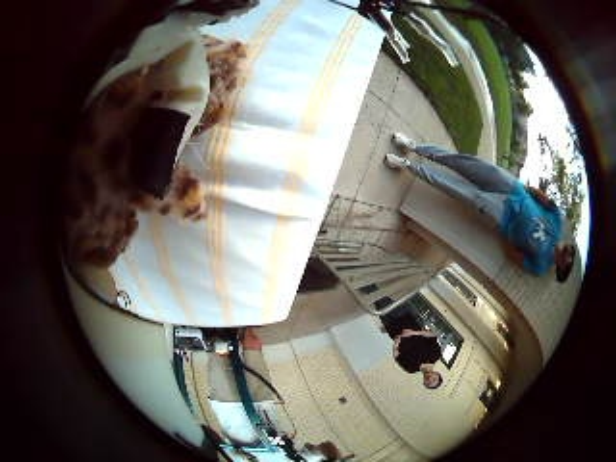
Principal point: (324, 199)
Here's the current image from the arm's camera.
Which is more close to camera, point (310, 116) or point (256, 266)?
Should be point (310, 116).
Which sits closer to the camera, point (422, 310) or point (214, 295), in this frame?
Looks like point (214, 295).
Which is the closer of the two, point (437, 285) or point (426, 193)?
Point (426, 193) is nearer the lens.
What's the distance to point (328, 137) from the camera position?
The depth is 4.6 inches.
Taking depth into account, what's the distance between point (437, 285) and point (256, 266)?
247.0 inches or so.
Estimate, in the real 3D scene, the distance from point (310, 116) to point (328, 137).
Looks like 0.9 inches.
